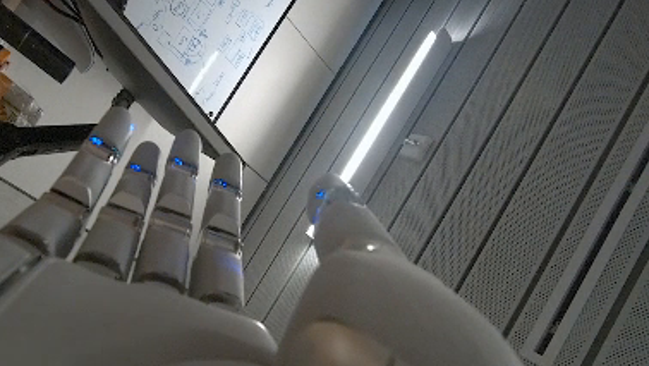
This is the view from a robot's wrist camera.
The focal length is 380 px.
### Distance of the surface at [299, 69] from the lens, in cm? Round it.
Roughly 263 cm.

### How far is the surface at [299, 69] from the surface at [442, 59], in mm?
approx 875 mm

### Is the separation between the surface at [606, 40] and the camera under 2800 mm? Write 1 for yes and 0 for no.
1

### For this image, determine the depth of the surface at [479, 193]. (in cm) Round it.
170 cm.

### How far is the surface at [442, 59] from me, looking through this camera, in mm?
2237 mm.

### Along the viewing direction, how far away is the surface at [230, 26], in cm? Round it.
Looks like 204 cm.

